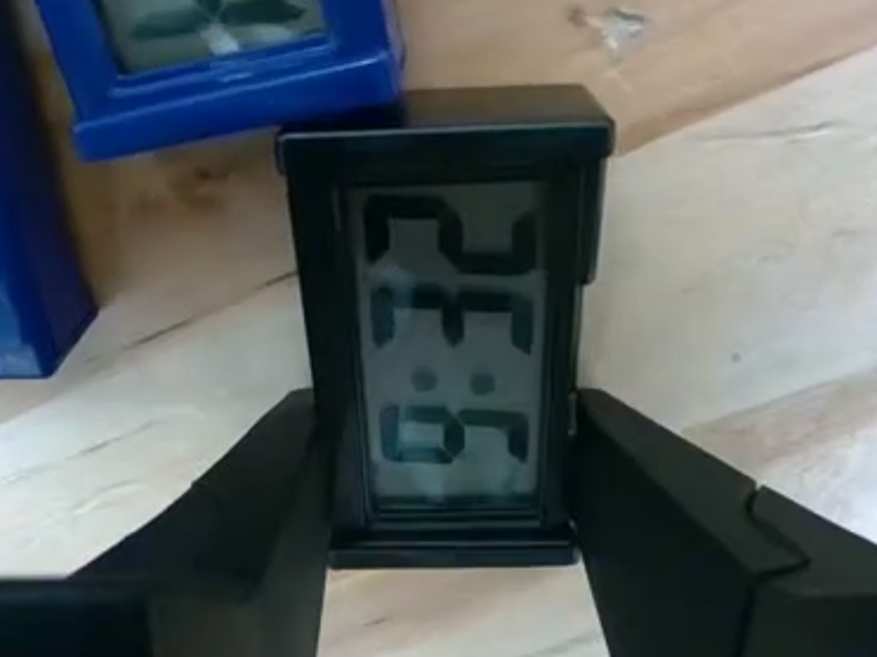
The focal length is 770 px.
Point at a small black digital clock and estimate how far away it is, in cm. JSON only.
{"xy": [444, 182], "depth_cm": 8.1}
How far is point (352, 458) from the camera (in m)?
0.098
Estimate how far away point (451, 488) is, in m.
0.100
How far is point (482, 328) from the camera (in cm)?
9.0
